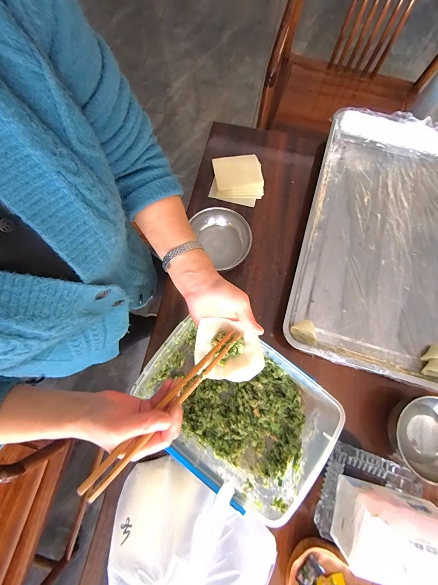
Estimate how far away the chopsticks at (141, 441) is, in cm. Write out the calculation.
Opposite edges: (237, 331), (86, 496)
Physical span ~ 26.5 cm
Span in pixels = sqrt((237 - 86)**2 + (496 - 331)**2) = 224 px
Focal length ~ 250 px
Distance from the camera = focal length * physical span / span in pixels = 250 * 26.5 / 224 = 29.6 cm
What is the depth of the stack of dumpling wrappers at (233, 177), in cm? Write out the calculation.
Opposite edges: (209, 191), (263, 191)
Physical span ~ 13.3 cm
Span in pixels = 263 - 209 = 54 px
Distance from the camera = focal length * physical span / span in pixels = 250 * 13.3 / 54 = 61.6 cm
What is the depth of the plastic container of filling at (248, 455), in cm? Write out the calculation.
Opposite edges: (155, 353), (319, 476)
Physical span ~ 36.5 cm
Span in pixels = sqrt((319 - 155)**2 + (476 - 353)**2) = 205 px
Distance from the camera = focal length * physical span / span in pixels = 250 * 36.5 / 205 = 44.5 cm
